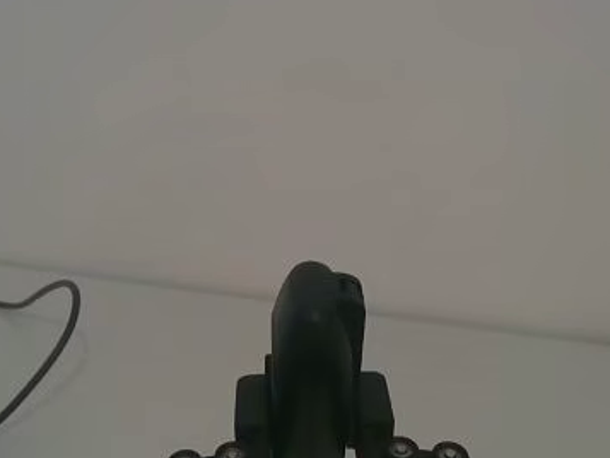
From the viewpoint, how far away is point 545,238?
478mm

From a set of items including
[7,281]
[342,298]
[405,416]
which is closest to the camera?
[342,298]

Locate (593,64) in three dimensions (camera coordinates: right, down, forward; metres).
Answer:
(0.179, -0.102, 0.427)

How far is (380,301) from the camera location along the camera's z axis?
527 millimetres

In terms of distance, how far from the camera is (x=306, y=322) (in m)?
0.15

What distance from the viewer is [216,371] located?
1.451 ft

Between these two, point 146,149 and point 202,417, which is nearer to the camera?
point 202,417

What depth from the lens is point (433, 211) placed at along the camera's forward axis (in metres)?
0.49

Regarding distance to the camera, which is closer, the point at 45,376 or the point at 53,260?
the point at 45,376

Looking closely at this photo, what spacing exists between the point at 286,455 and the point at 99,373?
314 millimetres

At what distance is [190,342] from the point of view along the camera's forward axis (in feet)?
1.56

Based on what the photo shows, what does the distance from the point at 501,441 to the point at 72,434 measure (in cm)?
25.1

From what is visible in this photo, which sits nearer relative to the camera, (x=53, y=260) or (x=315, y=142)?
(x=315, y=142)

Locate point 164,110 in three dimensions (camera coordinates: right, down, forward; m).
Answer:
(-0.105, -0.089, 0.508)

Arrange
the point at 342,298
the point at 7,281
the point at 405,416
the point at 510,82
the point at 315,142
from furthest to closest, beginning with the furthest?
the point at 7,281 → the point at 315,142 → the point at 510,82 → the point at 405,416 → the point at 342,298

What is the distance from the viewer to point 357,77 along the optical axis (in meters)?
0.47

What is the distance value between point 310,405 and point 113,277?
448mm

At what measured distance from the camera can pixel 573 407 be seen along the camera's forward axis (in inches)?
16.56

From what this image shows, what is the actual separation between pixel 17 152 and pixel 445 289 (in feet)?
1.19

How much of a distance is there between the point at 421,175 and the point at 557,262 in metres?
0.12

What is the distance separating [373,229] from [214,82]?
0.519ft

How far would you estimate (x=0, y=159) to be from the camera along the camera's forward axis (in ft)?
1.84

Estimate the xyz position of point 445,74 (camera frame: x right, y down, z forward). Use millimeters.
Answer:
(92, -101, 451)
